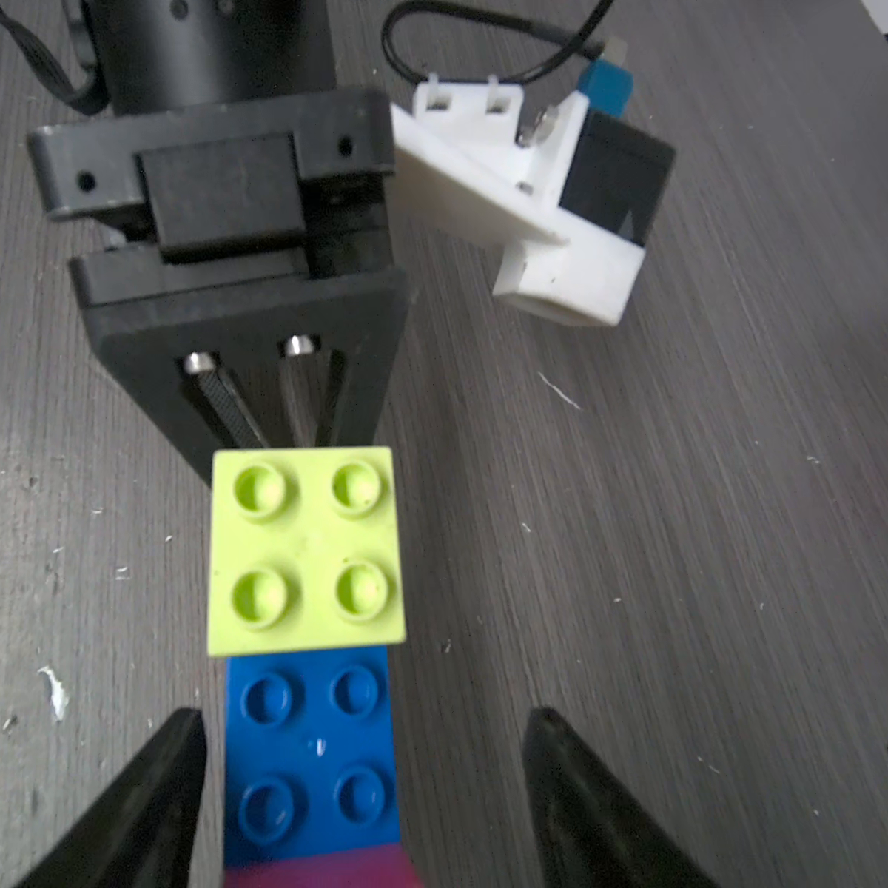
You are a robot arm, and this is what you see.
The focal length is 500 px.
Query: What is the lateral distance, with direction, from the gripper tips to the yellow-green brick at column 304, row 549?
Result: I'd say 0.013 meters to the left.
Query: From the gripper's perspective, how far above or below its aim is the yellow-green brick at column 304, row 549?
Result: Offset is 0.035 meters up.
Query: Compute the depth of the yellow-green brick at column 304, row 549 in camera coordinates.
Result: Roughly 0.085 meters from the viewpoint.
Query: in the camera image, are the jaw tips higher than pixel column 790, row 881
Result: Yes.
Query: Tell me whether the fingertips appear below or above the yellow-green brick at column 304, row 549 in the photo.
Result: In the photo, the fingertips are below the yellow-green brick at column 304, row 549.
